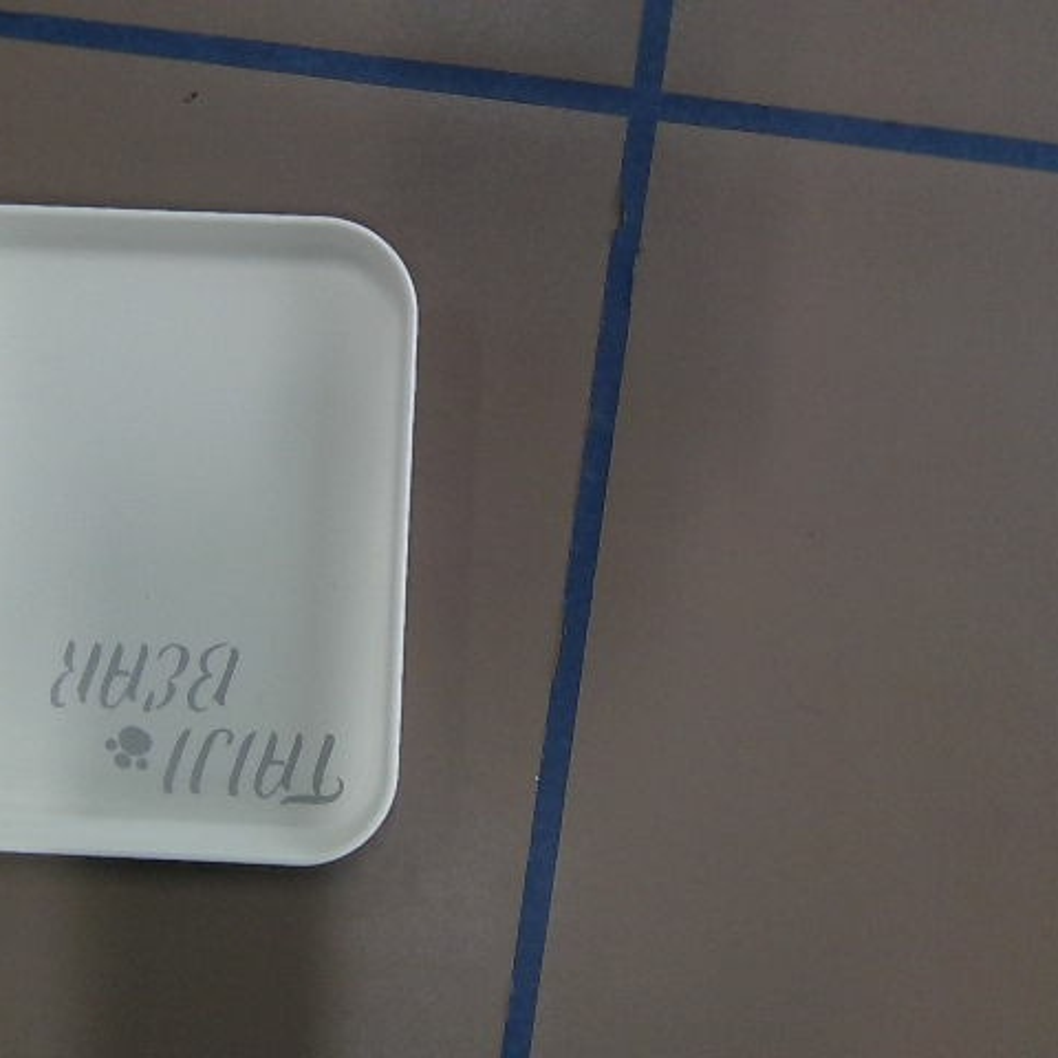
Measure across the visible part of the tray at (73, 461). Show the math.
True size ≈ 22.6 cm
Edges: (52, 852), (77, 209)
Size in the image = √((77 - 52)² + (852 - 209)²) = 643 px
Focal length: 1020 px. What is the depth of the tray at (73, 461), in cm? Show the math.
Distance from the camera = focal length · true size / size in the image = 1020 · 22.6 / 643 = 35.9 cm
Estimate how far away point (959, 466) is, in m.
0.360
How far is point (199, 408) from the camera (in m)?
0.360
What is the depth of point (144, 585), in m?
0.361
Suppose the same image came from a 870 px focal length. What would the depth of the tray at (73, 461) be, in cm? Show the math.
Distance from the camera = focal length · true size / size in the image = 870 · 22.6 / 643 = 30.6 cm
